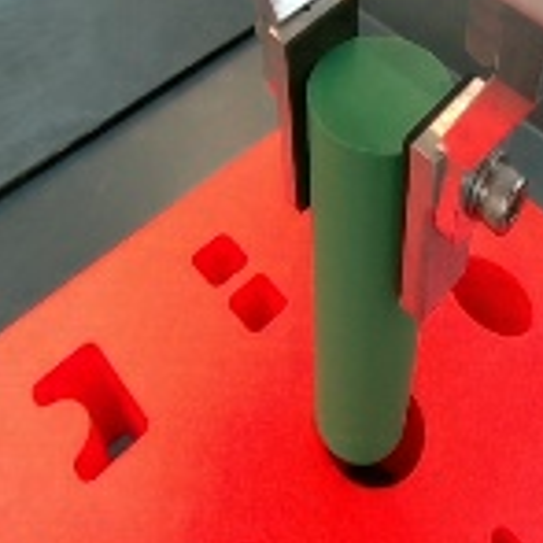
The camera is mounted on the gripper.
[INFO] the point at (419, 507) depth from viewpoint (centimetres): 17.8
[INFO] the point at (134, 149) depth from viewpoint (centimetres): 36.4
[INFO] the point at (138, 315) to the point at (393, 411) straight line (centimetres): 10.8
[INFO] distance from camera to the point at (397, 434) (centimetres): 17.8
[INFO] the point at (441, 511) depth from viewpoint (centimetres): 17.6
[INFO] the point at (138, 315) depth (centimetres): 23.0
